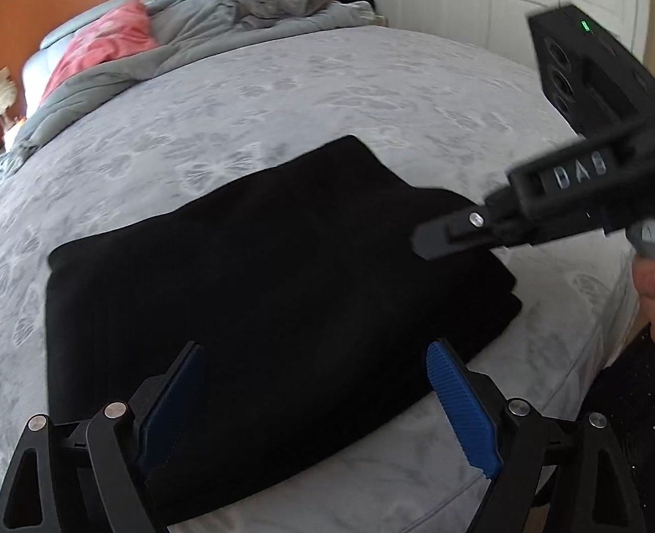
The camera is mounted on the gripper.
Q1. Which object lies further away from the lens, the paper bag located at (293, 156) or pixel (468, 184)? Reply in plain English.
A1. This photo doesn't show any paper bag.

Q2. Point to a bed, then give the depth in inches.
A2. (367, 90), 19 in

